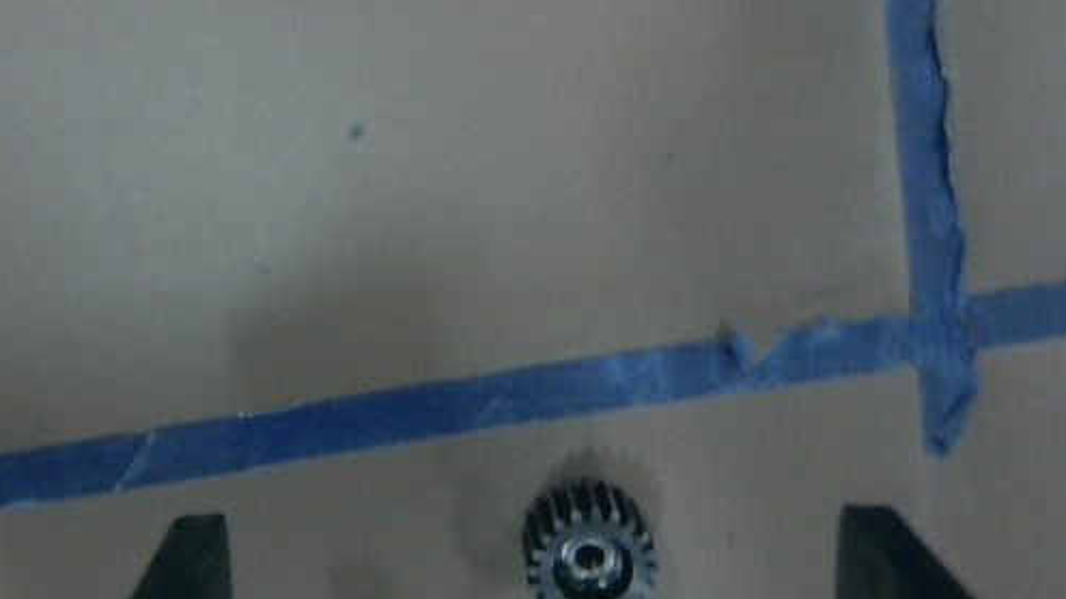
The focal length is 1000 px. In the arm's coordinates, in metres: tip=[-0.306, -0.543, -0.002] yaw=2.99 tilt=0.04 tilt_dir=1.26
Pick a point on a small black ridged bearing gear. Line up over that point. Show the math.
Small black ridged bearing gear: at (588, 548)
Spot straight below the gripper: (524, 516)
Error right in the image ≈ 0.011 m
Error up in the image ≈ -0.005 m
Image right, in the arm's axes = (cos(yaw), sin(yaw)) = (cos(2.99), sin(2.99)) = (-0.989, 0.151)
Image up, in the arm's axes = (-sin(yaw), cos(yaw)) = (-0.151, -0.989)
Move = error right × image right + error up × image up = 0.011 × (-0.989, 0.151) + (-0.005) × (-0.151, -0.989) = (-0.010, 0.007) m
New position = tip + move = (-0.306, -0.543) + (-0.010, 0.007) = (-0.316, -0.536) m
Distance to move = √((-0.010)² + 0.007²) = 0.012 m
Lined up before the move (within 0.02 m)? 0.012 < 0.02, so yes
